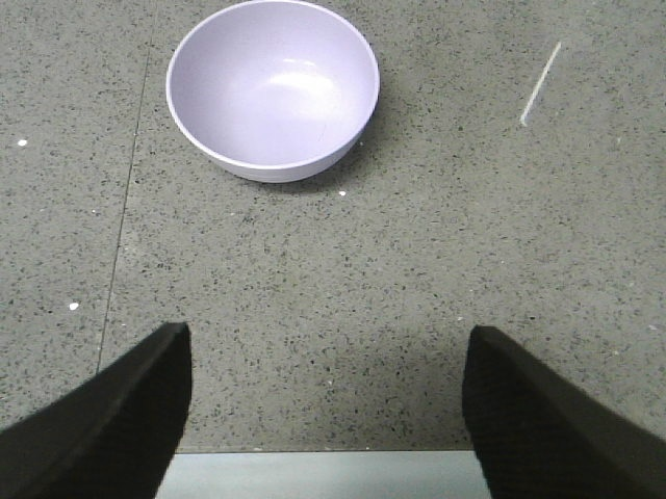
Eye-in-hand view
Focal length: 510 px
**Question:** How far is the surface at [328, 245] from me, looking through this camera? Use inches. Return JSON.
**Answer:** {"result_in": 13.4}

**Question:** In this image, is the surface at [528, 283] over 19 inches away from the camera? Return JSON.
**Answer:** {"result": false}

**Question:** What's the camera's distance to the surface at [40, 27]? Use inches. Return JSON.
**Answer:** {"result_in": 16.4}

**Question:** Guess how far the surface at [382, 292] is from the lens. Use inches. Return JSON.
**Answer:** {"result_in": 12.9}

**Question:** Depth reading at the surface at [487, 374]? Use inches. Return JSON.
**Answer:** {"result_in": 4.2}

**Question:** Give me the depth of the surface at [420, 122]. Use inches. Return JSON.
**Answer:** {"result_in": 15.0}

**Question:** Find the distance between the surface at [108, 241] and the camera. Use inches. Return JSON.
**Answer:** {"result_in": 13.4}

